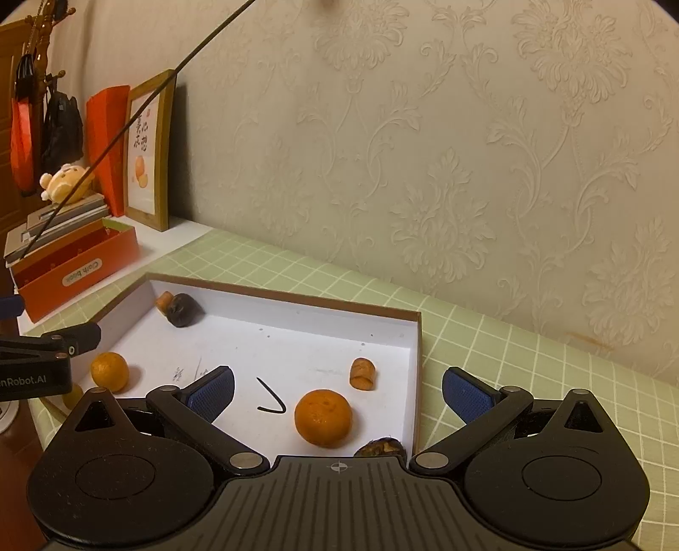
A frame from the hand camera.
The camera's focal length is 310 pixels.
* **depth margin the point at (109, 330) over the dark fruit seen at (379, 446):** 9 cm.
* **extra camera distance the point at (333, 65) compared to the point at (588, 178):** 10 cm.
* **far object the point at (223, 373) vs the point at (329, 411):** The point at (329, 411).
